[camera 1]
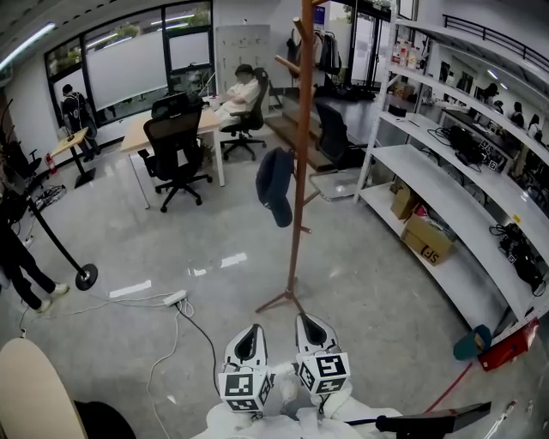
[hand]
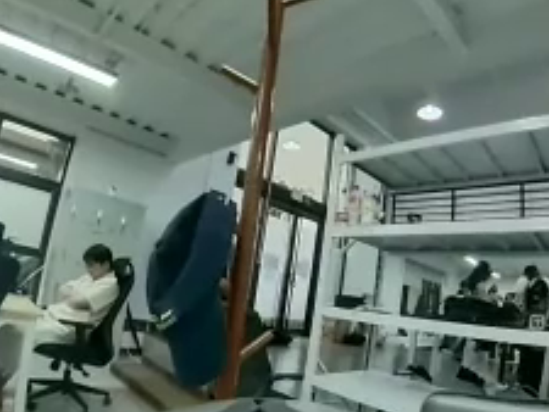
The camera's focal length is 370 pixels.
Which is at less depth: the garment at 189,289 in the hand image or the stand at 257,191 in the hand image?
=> the garment
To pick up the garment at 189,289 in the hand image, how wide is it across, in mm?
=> about 117 millimeters
